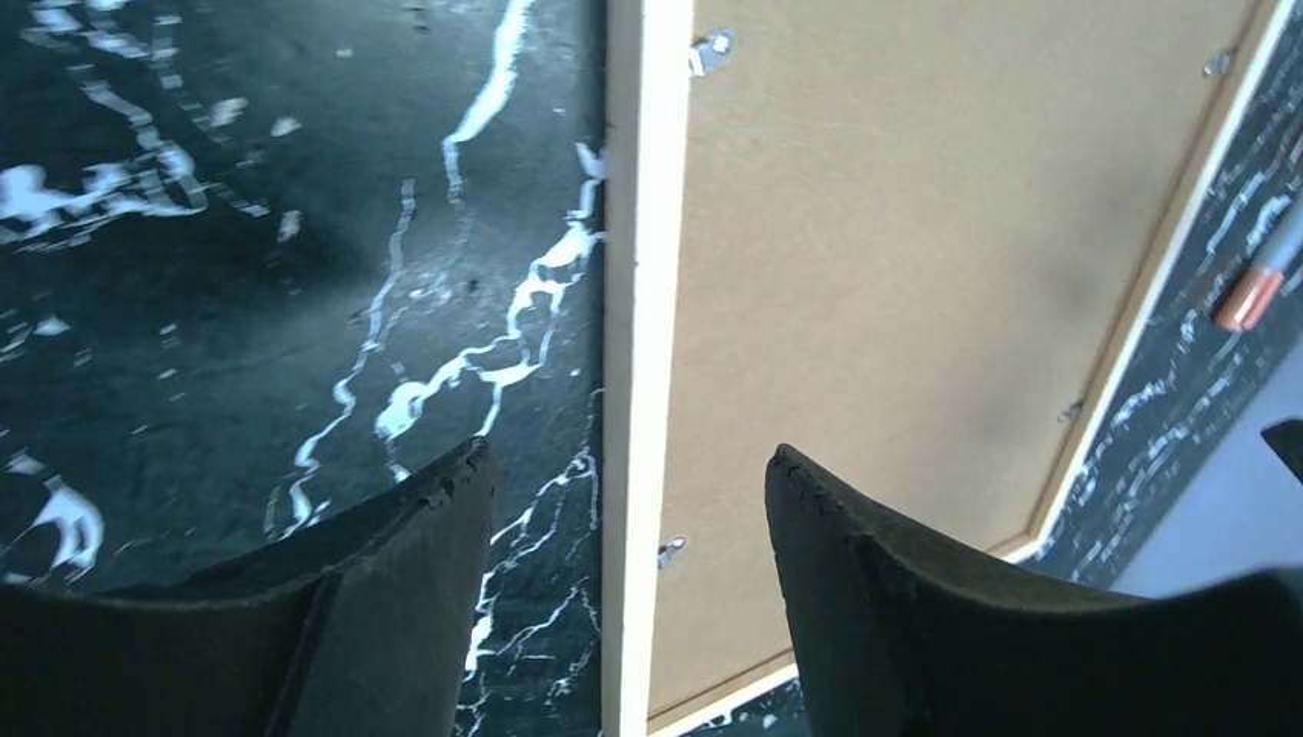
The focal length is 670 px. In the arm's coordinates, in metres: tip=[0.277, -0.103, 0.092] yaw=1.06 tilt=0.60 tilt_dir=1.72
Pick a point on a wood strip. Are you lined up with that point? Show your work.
Wood strip: at (639, 306)
Spot straight below the gripper: (513, 322)
Gap right in the image ≈ 0.035 m
Gap up in the image ≈ 0.006 m
Image right, in the arm's axes = (cos(yaw), sin(yaw)) = (cos(1.06), sin(1.06)) = (0.489, 0.872)
Image up, in the arm's axes = (-sin(yaw), cos(yaw)) = (-0.872, 0.489)
Move = gap right · image right + gap up · image up = 0.035 · (0.489, 0.872) + 0.006 · (-0.872, 0.489) = (0.012, 0.033) m
New position = tip + move = (0.277, -0.103) + (0.012, 0.033) = (0.289, -0.070) m
Distance to move = √(0.012² + 0.033²) = 0.035 m
Lined up (within 0.02 m)? 0.035 ≥ 0.02, so no
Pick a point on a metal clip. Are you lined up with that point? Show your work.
Metal clip: at (712, 52)
Spot straight below the gripper: (513, 322)
Gap right in the image ≈ 0.061 m
Gap up in the image ≈ 0.075 m
Image right, in the arm's axes = (cos(yaw), sin(yaw)) = (cos(1.06), sin(1.06)) = (0.489, 0.872)
Image up, in the arm's axes = (-sin(yaw), cos(yaw)) = (-0.872, 0.489)
Move = gap right · image right + gap up · image up = 0.061 · (0.489, 0.872) + 0.075 · (-0.872, 0.489) = (-0.036, 0.090) m
New position = tip + move = (0.277, -0.103) + (-0.036, 0.090) = (0.241, -0.013) m
Distance to move = √((-0.036)² + 0.090²) = 0.097 m
Lined up (within 0.02 m)? 0.097 ≥ 0.02, so no
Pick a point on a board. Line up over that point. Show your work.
Board: at (942, 149)
Spot straight below the gripper: (513, 322)
Gap right in the image ≈ 0.167 m
Gap up in the image ≈ 0.040 m
Image right, in the arm's axes = (cos(yaw), sin(yaw)) = (cos(1.06), sin(1.06)) = (0.489, 0.872)
Image up, in the arm's axes = (-sin(yaw), cos(yaw)) = (-0.872, 0.489)
Move = gap right · image right + gap up · image up = 0.167 · (0.489, 0.872) + 0.040 · (-0.872, 0.489) = (0.047, 0.165) m
New position = tip + move = (0.277, -0.103) + (0.047, 0.165) = (0.324, 0.062) m
Distance to move = √(0.047² + 0.165²) = 0.172 m
Lined up before moving (within 0.02 m)? 0.172 ≥ 0.02, so no
